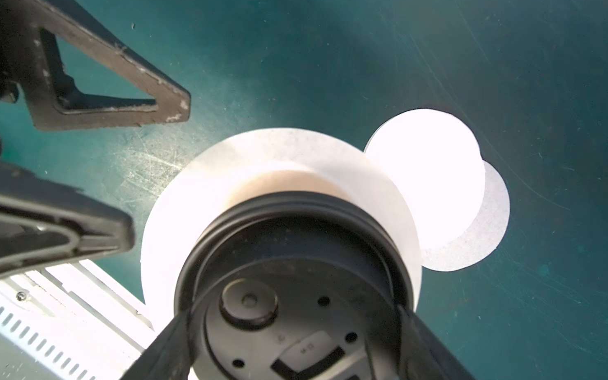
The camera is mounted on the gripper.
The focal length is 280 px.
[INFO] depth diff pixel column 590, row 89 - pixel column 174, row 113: 19 cm
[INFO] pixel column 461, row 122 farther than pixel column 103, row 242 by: 21 cm
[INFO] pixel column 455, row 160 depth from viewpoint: 30 cm
